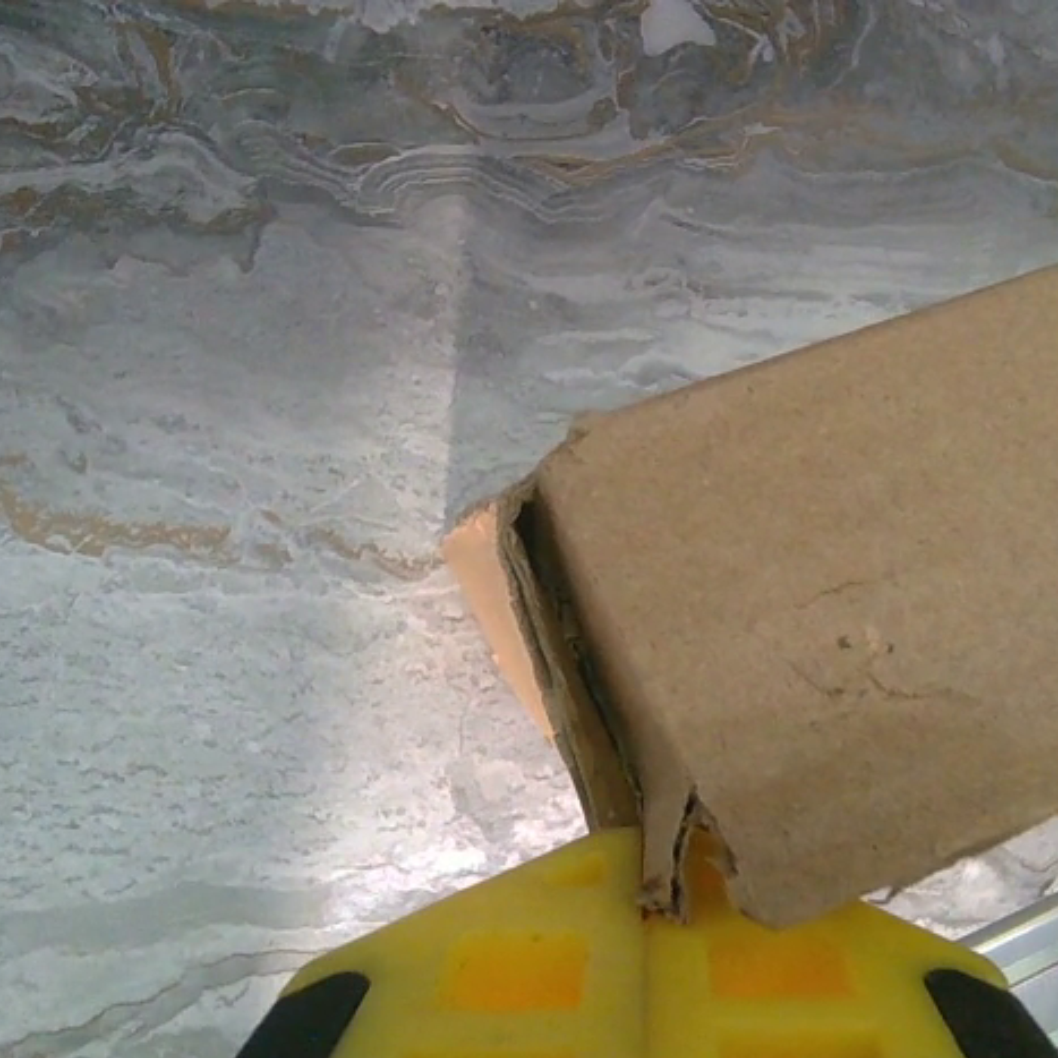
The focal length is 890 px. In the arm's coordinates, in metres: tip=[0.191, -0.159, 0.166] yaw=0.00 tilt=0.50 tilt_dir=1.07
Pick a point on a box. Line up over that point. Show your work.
Box: pixel (850, 606)
Spot straight below the gripper: (497, 669)
Offset right in the picture ≈ 0.016 m
Offset up in the picture ≈ 0.029 m
Picture right, in the arm's axes = (cos(yaw), sin(yaw)) = (cos(0.00), sin(0.00)) = (1.000, 0.000)
Picture up, in the arm's axes = (-sin(yaw), cos(yaw)) = (0.000, 1.000)
Move = offset right · picture right + offset up · picture up = 0.016 · (1.000, 0.000) + 0.029 · (0.000, 1.000) = (0.016, 0.029) m
New position = tip + move = (0.191, -0.159) + (0.016, 0.029) = (0.207, -0.130) m
Length of the move = √(0.016² + 0.029²) = 0.033 m
Lined up before moving (within 0.02 m)? 0.033 ≥ 0.02, so no
